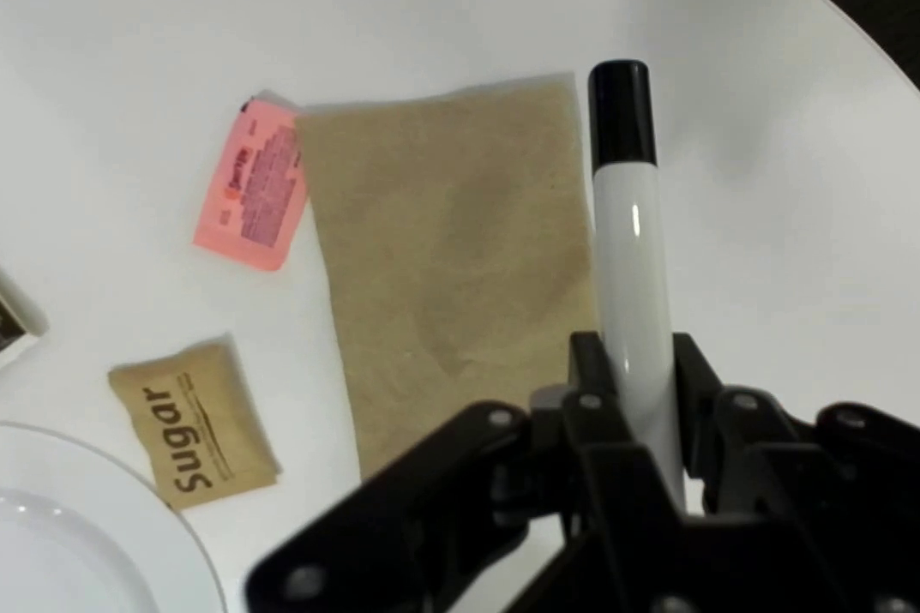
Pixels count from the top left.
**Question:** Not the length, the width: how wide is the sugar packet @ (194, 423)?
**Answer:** 5 cm

